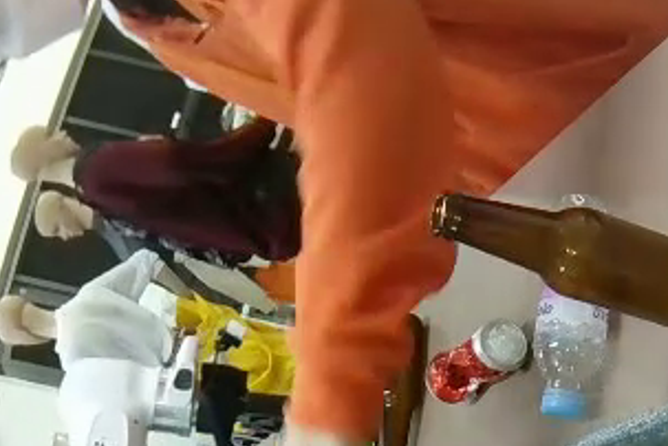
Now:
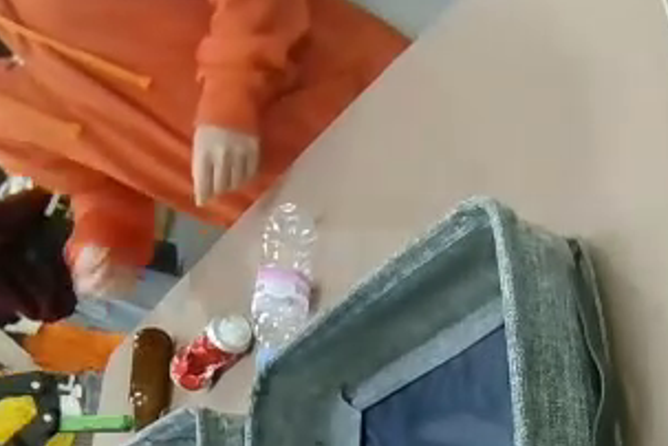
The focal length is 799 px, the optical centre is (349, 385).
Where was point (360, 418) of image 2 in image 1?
out of view
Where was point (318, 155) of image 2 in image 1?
[607, 121]
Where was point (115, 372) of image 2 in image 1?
hidden
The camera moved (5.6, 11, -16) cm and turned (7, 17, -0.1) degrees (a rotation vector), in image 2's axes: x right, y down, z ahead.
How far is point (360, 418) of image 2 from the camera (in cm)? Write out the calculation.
In image 1: out of view, so can't triangulate
Estimated depth ≈ 63.0 cm
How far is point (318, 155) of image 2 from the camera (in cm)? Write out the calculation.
In image 1: (607, 121)
Lens distortion: too large to triangulate
Estimated depth ≈ 85.4 cm
